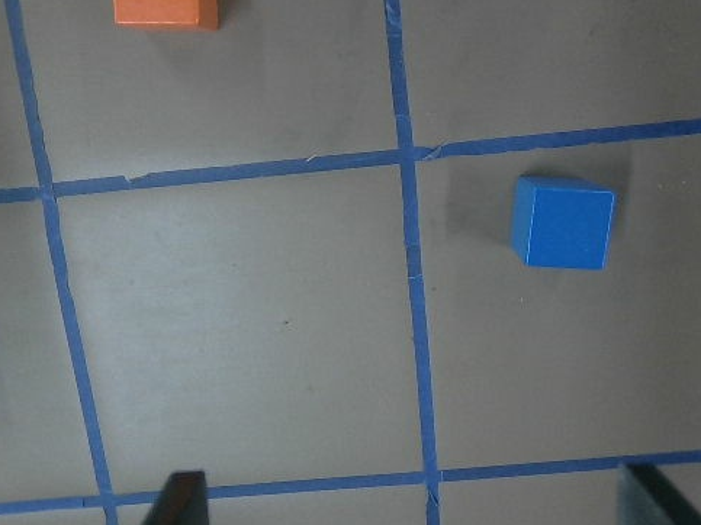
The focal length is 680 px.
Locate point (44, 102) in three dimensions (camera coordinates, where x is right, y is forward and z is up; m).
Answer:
(-0.202, 0.444, 0.106)

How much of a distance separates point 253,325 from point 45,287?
0.15 m

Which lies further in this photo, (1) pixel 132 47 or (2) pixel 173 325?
(2) pixel 173 325

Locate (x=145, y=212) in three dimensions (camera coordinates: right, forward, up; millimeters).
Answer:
(-139, 460, 34)

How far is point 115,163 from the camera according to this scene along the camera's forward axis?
453mm

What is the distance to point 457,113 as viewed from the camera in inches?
17.14

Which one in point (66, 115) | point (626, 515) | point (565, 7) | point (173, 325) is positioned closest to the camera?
point (626, 515)

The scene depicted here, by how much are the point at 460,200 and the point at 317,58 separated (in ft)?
0.43

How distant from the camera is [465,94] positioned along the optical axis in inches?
17.02

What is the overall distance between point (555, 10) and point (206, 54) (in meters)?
0.22

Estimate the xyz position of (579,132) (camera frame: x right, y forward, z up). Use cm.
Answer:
(14.9, 43.6, 8.5)

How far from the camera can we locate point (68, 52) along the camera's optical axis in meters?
0.43

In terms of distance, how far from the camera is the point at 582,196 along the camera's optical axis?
39.5 centimetres

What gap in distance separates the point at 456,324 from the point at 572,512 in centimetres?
17.3

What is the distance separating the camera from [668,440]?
48.9cm

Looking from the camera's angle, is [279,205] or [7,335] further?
[7,335]

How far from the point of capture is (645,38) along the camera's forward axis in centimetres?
41.9

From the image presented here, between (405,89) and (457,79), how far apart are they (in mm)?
34

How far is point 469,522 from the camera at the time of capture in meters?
0.51

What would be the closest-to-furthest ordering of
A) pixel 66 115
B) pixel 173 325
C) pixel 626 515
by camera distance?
pixel 626 515, pixel 66 115, pixel 173 325

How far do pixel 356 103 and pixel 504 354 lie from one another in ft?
0.66

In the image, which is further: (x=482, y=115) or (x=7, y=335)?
(x=7, y=335)

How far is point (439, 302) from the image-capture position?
469 millimetres
